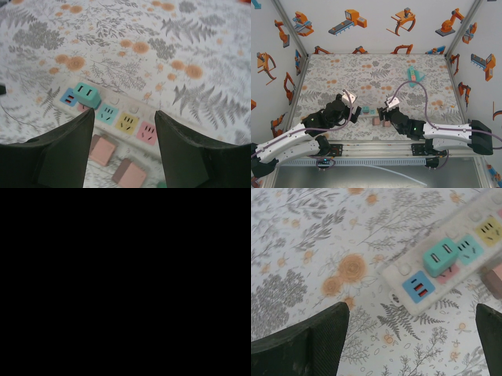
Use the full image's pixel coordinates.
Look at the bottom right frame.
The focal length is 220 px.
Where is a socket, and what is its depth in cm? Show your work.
Position in the image: (495, 217)
Edges: (463, 209), (497, 253)
Span in the image = √((497 − 463)² + (253 − 209)²) = 56 px
Actual span ≈ 7.9 cm
Distance from the camera = focal length × actual span ÷ span in the image = 220 × 7.9 ÷ 56 = 31.0 cm
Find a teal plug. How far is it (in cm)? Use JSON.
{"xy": [440, 256], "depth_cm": 25.6}
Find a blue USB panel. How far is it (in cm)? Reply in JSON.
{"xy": [418, 287], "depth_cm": 29.9}
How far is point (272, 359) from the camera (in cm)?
6.9
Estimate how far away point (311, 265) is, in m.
0.351
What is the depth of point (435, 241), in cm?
30.8
